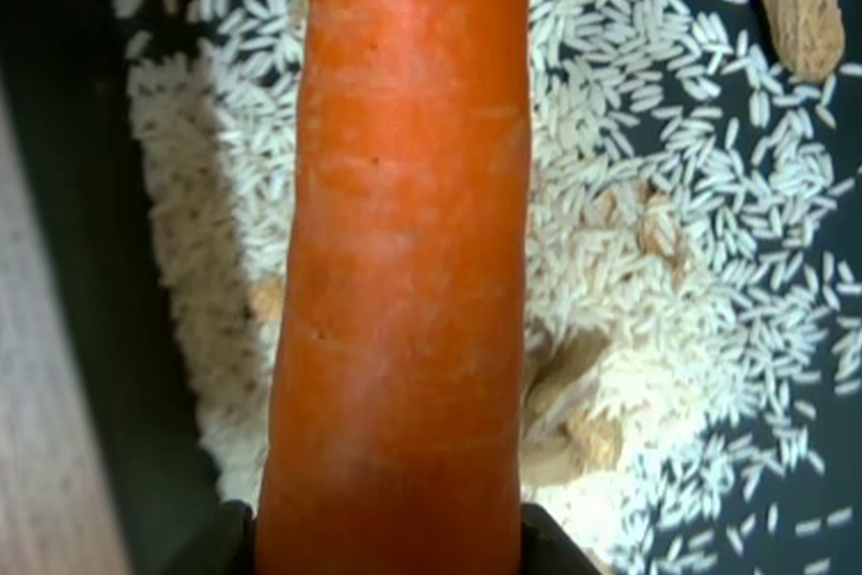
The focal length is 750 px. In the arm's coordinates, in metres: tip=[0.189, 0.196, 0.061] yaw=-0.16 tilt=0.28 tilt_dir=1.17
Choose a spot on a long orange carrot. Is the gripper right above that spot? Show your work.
Long orange carrot: pixel (390, 495)
Going straight down, the gripper lands at: (373, 540)
Error right in the image ≈ 0.000 m
Error up in the image ≈ 0.015 m
Image right, in the arm's axes = (cos(yaw), sin(yaw)) = (cos(-0.16), sin(-0.16)) = (0.987, -0.159)
Image up, in the arm's axes = (-sin(yaw), cos(yaw)) = (0.159, 0.987)
Move = error right * image right + error up * image up = 0.000 * (0.987, -0.159) + 0.015 * (0.159, 0.987) = (0.002, 0.015) m
Target = tip + move = (0.189, 0.196) + (0.002, 0.015) = (0.191, 0.211) m
Length of the move = sqrt(0.002^2 + 0.015^2) = 0.015 m
Lined up (within 0.02 m)? 0.015 < 0.02, so yes
